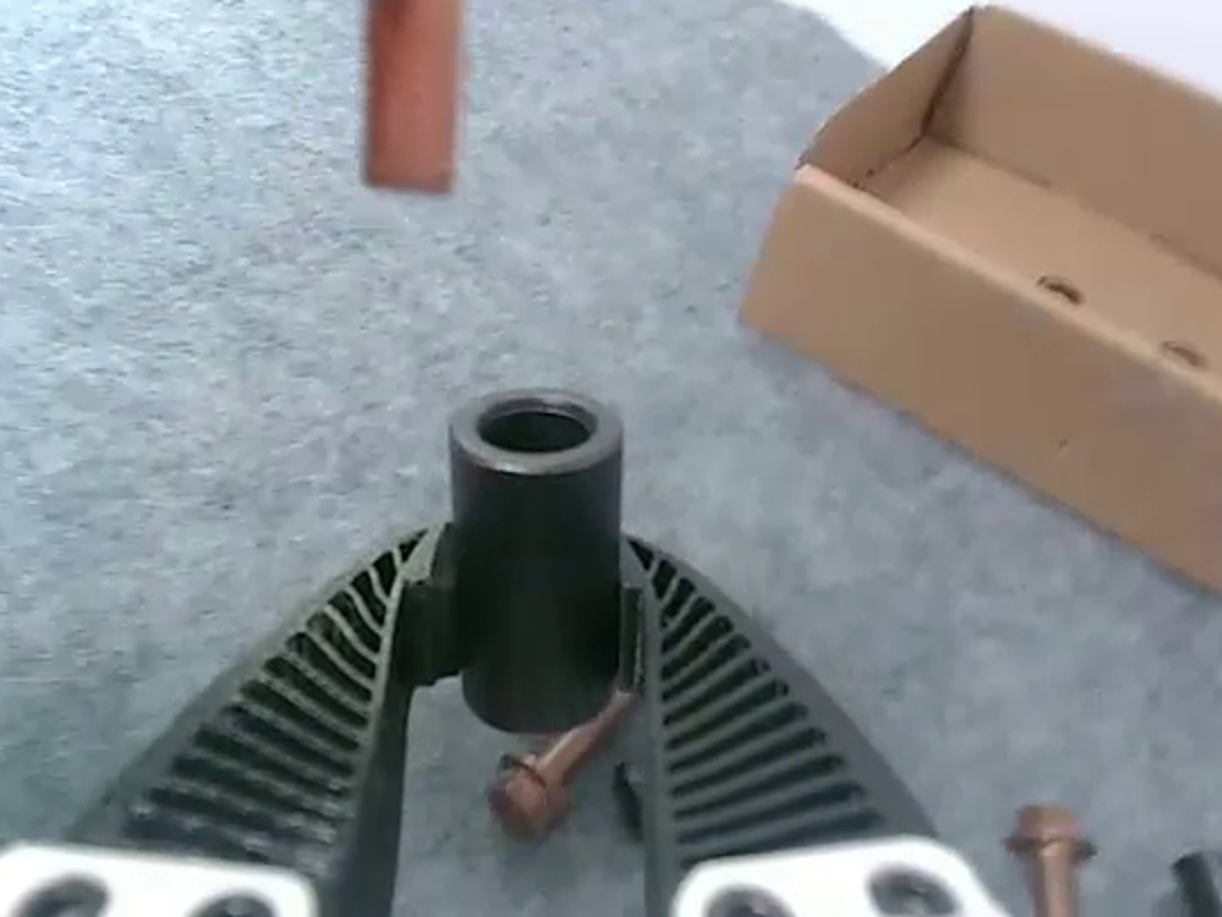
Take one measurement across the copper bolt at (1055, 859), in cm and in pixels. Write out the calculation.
True size: about 1.7 cm
Edge pixels: (1029, 871), (1091, 845)
Size in pixels = sqrt((1091 - 1029)^2 + (871 - 845)^2) = 67 px
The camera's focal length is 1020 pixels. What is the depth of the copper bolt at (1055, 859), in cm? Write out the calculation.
Depth = focal length * true size / size in pixels = 1020 * 1.7 / 67 = 25.9 cm
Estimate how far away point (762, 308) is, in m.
0.371
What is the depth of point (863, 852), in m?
0.077
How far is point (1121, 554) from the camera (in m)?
0.336
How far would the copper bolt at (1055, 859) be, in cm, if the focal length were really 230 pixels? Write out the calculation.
Depth = focal length * true size / size in pixels = 230 * 1.7 / 67 = 5.8 cm
